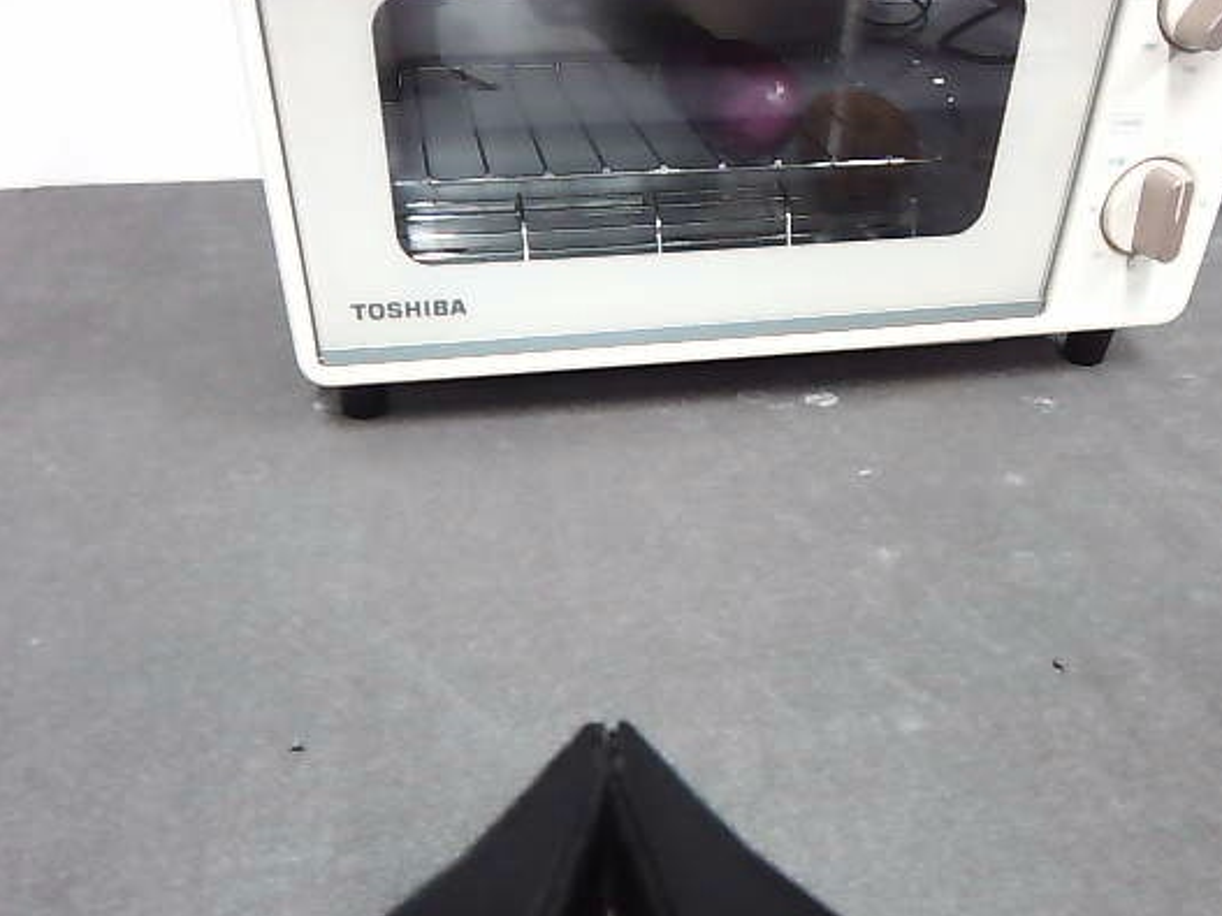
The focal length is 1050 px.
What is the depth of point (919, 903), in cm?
24.7
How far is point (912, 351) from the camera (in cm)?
48.5
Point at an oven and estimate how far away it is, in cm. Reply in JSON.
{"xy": [525, 179], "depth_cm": 37.2}
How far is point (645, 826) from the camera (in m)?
0.100
